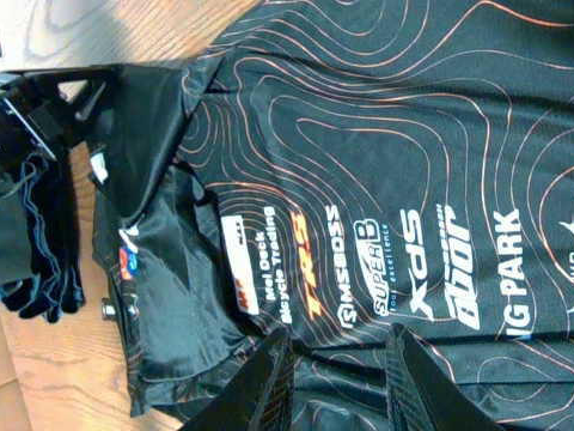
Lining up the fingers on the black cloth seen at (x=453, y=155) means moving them 0.062 meters to the right and 0.013 meters up.
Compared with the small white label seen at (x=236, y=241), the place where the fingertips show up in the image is lower.
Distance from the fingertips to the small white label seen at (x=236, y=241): 0.249 meters.
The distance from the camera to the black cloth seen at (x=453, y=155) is 0.210 meters.
